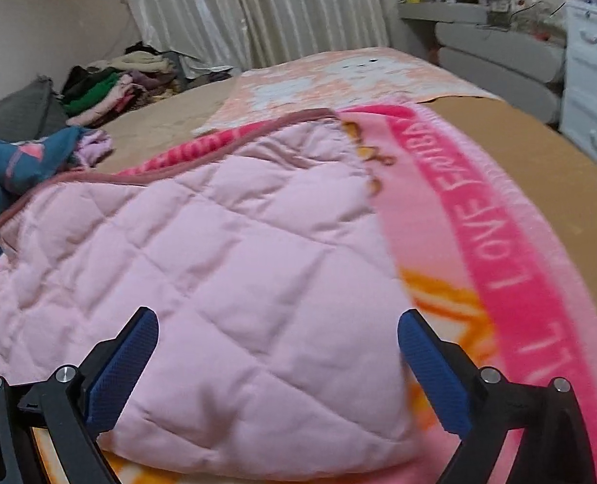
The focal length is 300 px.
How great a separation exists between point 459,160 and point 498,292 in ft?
0.73

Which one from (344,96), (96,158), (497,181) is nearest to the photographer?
(497,181)

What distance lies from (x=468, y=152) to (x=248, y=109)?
2.062ft

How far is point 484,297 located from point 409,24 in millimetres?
2801

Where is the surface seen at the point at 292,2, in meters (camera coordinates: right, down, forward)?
(-0.013, -1.977, 1.866)

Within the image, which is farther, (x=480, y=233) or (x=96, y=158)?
(x=96, y=158)

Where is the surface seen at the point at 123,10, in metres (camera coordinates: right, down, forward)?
(-1.556, -2.105, 1.723)

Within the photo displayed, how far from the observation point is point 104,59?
1959 mm

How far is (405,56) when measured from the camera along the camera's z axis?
1023 mm

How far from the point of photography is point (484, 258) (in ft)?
0.82

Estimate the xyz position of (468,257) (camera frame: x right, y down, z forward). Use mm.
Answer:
(165, 16, 255)

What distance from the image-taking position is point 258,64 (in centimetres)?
218.1

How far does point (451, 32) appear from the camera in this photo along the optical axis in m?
1.36

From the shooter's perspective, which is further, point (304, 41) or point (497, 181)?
point (304, 41)

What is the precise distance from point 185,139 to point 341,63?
737 millimetres

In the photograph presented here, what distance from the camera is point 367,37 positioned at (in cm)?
209.7

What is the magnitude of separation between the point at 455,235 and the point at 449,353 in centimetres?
23.4

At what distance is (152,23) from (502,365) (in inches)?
115.90

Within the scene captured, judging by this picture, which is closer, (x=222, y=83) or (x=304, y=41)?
(x=222, y=83)

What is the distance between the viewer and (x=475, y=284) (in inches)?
9.13

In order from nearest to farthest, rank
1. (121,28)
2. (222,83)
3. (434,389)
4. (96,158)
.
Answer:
(434,389) → (96,158) → (222,83) → (121,28)

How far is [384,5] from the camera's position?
1907 mm

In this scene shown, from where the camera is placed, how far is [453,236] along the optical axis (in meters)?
0.28
